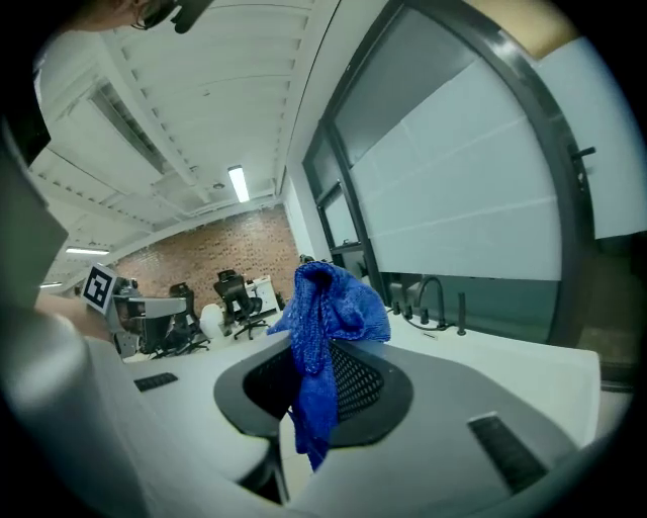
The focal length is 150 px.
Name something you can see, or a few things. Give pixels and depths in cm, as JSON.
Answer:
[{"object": "blue cloth", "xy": [320, 339], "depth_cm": 9.5}]

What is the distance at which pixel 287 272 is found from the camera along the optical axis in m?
3.180

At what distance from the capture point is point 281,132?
167.7 cm

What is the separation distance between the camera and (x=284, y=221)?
3.209 meters

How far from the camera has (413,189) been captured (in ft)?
2.921

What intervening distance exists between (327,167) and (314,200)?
0.584 metres

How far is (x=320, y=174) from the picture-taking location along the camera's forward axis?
1.946 meters

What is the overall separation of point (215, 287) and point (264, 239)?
4.844 feet

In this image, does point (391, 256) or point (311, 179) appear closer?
point (391, 256)

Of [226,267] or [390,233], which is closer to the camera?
[390,233]

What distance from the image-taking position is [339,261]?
225.1 cm

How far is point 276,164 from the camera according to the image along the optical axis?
7.665ft

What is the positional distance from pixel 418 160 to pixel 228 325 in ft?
10.648

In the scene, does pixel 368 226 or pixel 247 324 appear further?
pixel 247 324

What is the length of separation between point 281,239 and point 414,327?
2.951 meters

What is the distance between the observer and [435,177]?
72.8 cm

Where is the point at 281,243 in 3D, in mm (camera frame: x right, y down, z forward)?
(-877, -279, 3177)

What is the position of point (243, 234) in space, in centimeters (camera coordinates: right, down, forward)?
(-162.3, -45.3, 289.3)
